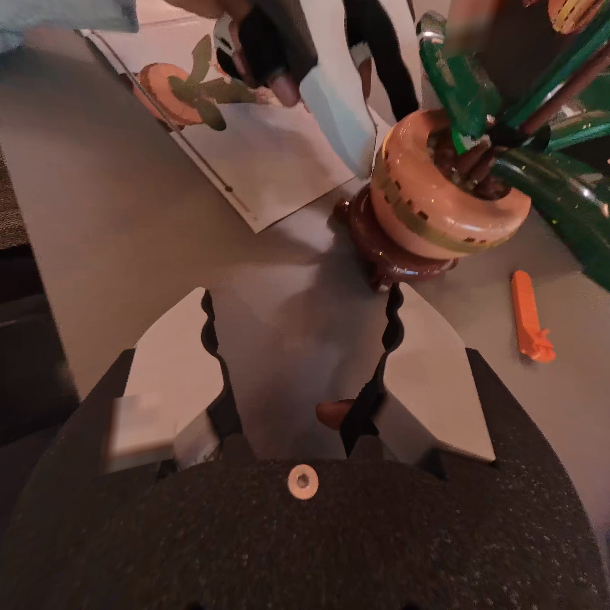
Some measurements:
> Of the point at (53, 236) and the open instruction booklet located at (264, 158), which one is farther from the camera? Answer in JSON.
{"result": "open instruction booklet located at (264, 158)"}
> Is the point at (62, 355) more in the foreground than the point at (267, 198)? Answer in JSON.
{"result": false}
> Camera distance of the point at (390, 255) (inches)? Answer in JSON.
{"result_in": 5.8}
> What is the depth value of the point at (342, 233) (inches)? Answer in JSON.
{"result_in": 7.2}
> Could you tell me how far apart the open instruction booklet located at (264, 158) and the point at (53, 236) really are (inches)? Answer in JSON.
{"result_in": 5.4}
> How far away from the viewer does the point at (119, 114) sit (inches)? Answer in JSON.
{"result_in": 6.7}
> What's the distance to the point at (354, 56) from the camera position (inches)? Answer in JSON.
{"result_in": 6.2}
